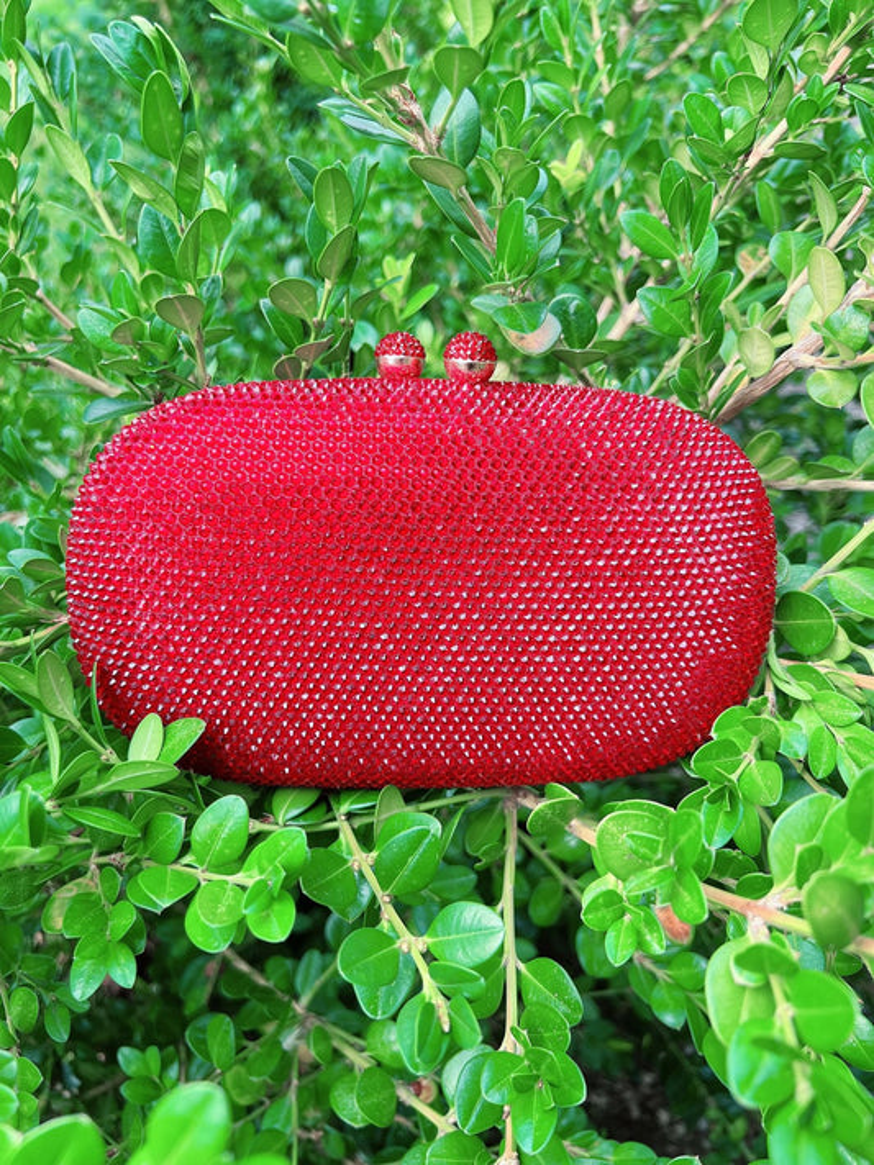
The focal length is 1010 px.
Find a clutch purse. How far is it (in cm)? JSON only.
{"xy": [422, 579], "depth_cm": 29.3}
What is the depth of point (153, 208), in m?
0.304
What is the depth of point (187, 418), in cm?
30.2
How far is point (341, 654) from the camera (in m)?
0.295
